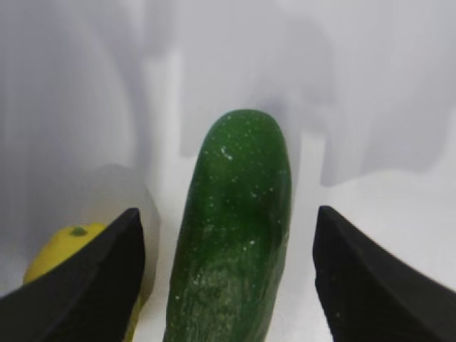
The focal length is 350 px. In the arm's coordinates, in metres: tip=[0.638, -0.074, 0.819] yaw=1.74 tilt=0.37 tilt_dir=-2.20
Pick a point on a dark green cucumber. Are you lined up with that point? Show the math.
Dark green cucumber: at (233, 236)
Going straight down, the gripper lands at: (226, 231)
Error right in the image ≈ 0.003 m
Error up in the image ≈ -0.001 m
Image right, in the arm's axes = (cos(yaw), sin(yaw)) = (cos(1.74), sin(1.74)) = (-0.168, 0.986)
Image up, in the arm's axes = (-sin(yaw), cos(yaw)) = (-0.986, -0.168)
Move = error right × image right + error up × image up = 0.003 × (-0.168, 0.986) + (-0.001) × (-0.986, -0.168) = (0.000, 0.003) m
Target = tip + move = (0.638, -0.074) + (0.000, 0.003) = (0.638, -0.071) m
Length of the move = √(0.000² + 0.003²) = 0.003 m
Lined up (within 0.02 m)? 0.003 < 0.02, so yes
